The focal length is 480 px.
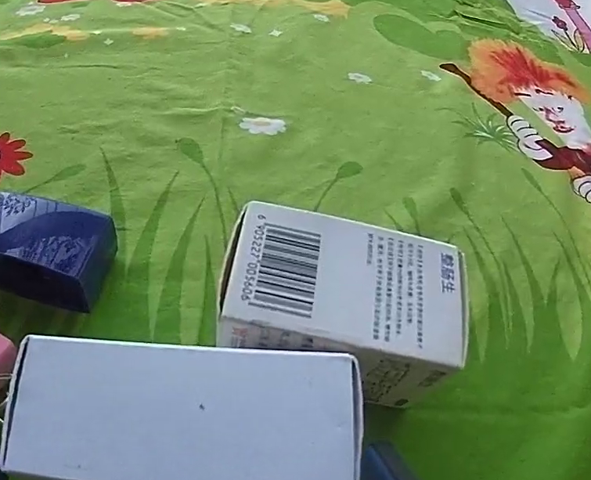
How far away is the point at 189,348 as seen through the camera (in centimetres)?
10.9

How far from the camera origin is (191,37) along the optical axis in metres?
0.26

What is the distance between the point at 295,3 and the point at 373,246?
23.3 cm

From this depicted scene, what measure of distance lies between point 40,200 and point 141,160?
5.7cm

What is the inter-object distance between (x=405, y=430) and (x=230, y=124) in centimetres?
14.9

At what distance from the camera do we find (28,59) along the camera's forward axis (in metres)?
0.23

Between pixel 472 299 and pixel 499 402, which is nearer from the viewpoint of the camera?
pixel 499 402

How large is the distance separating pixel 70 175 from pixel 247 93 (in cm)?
9.7

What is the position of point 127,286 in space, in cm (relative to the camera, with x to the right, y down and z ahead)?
(-5.8, 1.6, 16.1)

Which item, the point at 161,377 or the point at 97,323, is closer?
the point at 161,377

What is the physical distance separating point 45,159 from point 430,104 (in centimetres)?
20.1

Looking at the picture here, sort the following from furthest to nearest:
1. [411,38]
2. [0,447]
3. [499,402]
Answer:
[411,38], [499,402], [0,447]

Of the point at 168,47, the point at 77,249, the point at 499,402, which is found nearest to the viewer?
the point at 77,249

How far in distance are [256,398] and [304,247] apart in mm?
45

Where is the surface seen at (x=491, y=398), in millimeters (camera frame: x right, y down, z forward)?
(75, 54, 161)

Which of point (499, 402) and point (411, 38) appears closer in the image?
point (499, 402)

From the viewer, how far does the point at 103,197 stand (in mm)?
182

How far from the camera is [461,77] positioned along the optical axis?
0.28 meters

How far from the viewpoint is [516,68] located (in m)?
0.31

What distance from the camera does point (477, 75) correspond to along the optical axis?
0.955 ft

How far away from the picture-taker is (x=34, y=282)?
0.460 feet

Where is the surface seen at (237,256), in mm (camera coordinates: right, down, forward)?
(-15, 4, 128)

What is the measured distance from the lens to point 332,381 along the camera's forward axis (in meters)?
0.11
